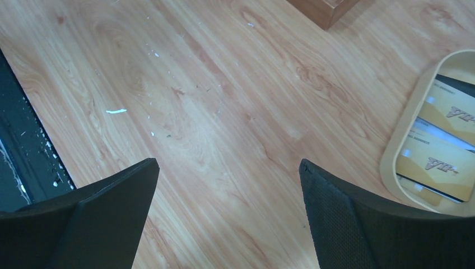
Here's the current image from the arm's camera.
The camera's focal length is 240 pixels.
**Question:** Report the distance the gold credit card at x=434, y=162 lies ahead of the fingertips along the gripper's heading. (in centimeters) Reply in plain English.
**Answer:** The approach-axis offset between the TCP and the gold credit card at x=434, y=162 is 7.4 cm.

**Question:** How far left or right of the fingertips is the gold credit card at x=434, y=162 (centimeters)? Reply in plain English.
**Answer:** Compared with the fingertips, the gold credit card at x=434, y=162 sits off to the side by 23.9 cm to the right.

